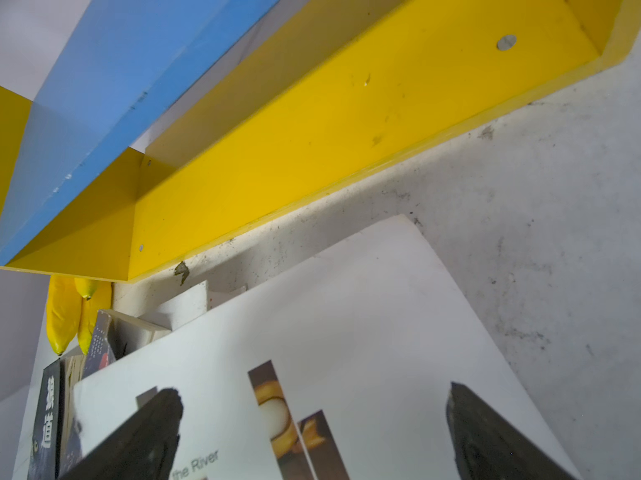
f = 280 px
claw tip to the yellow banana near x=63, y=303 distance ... 43 cm
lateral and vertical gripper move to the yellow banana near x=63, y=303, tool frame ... left by 33 cm, down by 14 cm
